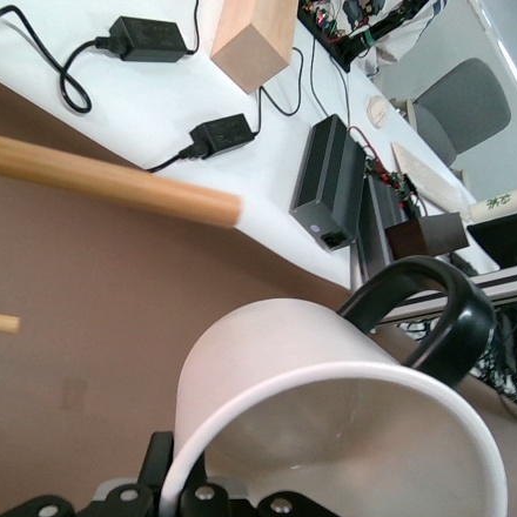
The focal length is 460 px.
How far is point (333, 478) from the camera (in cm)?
18.5
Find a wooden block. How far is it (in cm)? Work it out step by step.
Pixel: (250, 41)
Opposite edges: (214, 38), (291, 50)
Size in pixels = √((291 - 214)² + (50 - 38)²) = 78 px
True size ≈ 12.7 cm
Distance from the camera = focal length × true size / size in pixels = 460 × 12.7 / 78 = 74.9 cm
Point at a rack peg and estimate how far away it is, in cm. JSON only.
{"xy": [87, 178], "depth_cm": 11.4}
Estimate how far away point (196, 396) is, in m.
0.131
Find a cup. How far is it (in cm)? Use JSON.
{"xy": [299, 398], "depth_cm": 19.4}
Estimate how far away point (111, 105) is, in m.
0.563
